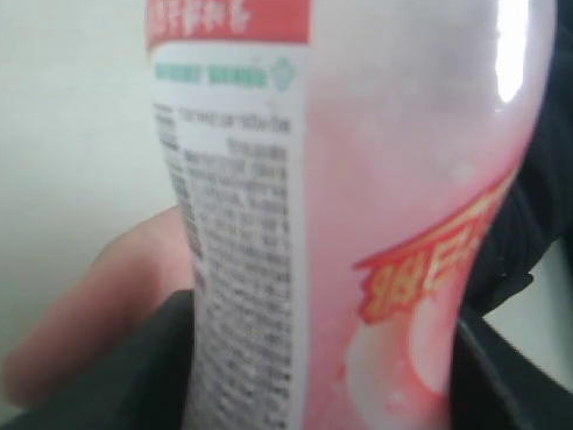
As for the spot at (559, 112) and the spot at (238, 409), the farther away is the spot at (559, 112).
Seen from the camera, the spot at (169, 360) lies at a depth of 9.3 centimetres.
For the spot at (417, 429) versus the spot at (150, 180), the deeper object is the spot at (150, 180).
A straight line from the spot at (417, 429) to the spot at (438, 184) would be 3.8 centimetres long.
